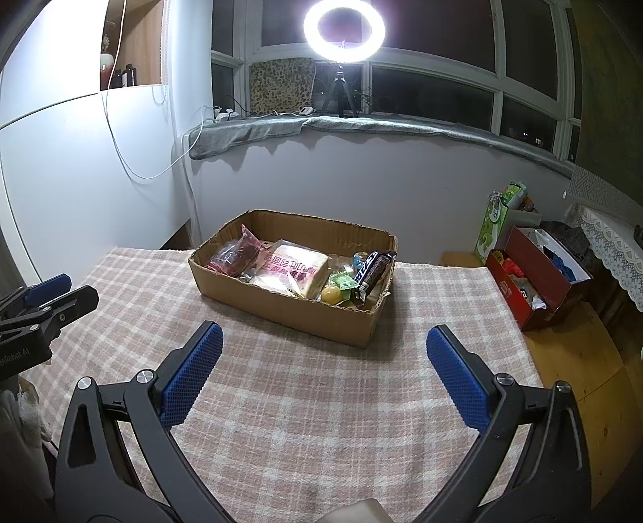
Pixel column 348, row 363 appears at a camera distance of 25 centimetres.
From where the picture was taken, pixel column 245, row 398 is about 21 centimetres away.
Pixel column 185, row 162 is at a depth of 73 centimetres.
Pixel column 185, row 162 and pixel column 480, row 254 are 113 centimetres apart.
As the crow flies, pixel column 245, row 398 to pixel column 348, row 363 is 12 centimetres.
The camera is separated from pixel column 366, row 197 by 77 centimetres.
